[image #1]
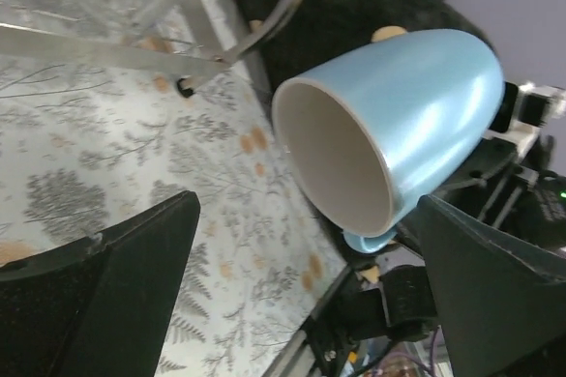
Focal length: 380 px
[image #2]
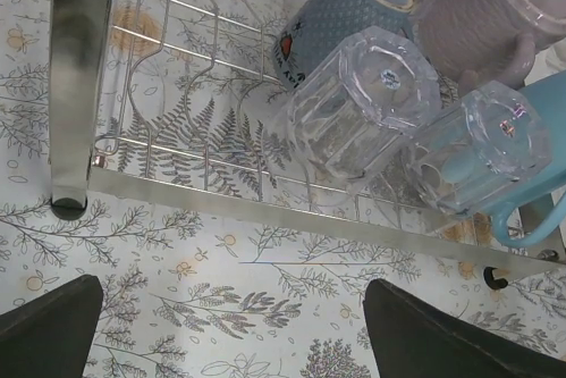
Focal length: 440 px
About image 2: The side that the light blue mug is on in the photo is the right.
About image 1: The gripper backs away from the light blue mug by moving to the left.
